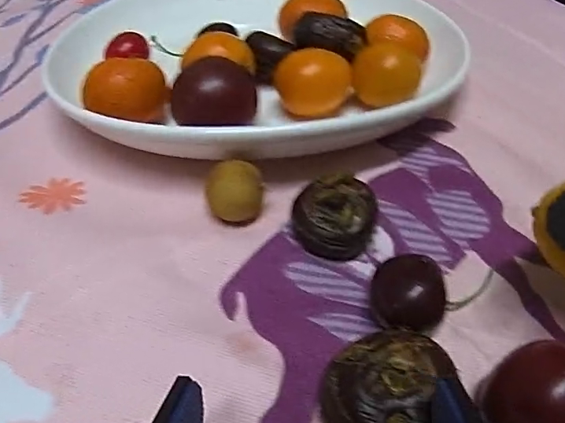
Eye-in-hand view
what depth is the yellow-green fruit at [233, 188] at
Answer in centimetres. The depth is 18.5 cm.
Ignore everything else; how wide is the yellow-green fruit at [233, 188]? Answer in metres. I'd say 0.023 m.
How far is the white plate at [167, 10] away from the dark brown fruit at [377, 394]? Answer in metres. approx 0.321 m
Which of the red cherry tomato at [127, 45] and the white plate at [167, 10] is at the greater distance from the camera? The white plate is more distant.
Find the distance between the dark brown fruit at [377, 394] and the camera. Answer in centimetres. It's roughly 13.3 cm from the lens.
